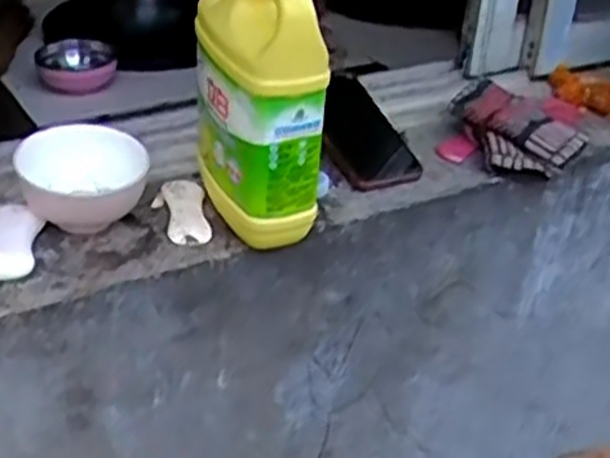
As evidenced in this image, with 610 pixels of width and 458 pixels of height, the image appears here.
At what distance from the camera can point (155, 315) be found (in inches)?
28.35

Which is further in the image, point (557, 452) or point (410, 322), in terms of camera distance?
point (557, 452)

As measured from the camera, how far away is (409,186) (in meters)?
0.84

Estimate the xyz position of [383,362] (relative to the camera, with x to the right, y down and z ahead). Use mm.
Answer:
(81, 138, 898)

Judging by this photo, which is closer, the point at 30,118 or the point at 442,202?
the point at 442,202

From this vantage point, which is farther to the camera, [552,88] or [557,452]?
[557,452]

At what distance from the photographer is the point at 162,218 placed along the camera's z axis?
2.494 ft

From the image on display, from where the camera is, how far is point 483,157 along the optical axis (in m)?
0.86

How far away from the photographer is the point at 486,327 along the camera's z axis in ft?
3.16

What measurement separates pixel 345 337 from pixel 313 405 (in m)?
0.08

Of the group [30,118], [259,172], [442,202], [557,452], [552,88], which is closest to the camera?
[259,172]

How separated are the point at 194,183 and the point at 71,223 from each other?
0.12 meters

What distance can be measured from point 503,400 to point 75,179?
59.1cm

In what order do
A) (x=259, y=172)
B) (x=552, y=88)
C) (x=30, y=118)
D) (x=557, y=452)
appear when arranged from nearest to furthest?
(x=259, y=172), (x=552, y=88), (x=557, y=452), (x=30, y=118)

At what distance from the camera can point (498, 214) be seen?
86.7 cm

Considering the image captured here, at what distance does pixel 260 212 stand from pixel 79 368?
197mm

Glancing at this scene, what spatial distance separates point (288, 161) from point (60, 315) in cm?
21.4

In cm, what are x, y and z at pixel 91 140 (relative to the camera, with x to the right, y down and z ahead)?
(-18.8, -7.8, 75.7)

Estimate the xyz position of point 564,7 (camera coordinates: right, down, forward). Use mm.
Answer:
(314, -268, 1058)

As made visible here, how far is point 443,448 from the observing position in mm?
1042

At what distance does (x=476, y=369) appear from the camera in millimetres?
988

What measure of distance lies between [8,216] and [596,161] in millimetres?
594

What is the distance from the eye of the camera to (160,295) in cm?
71.2
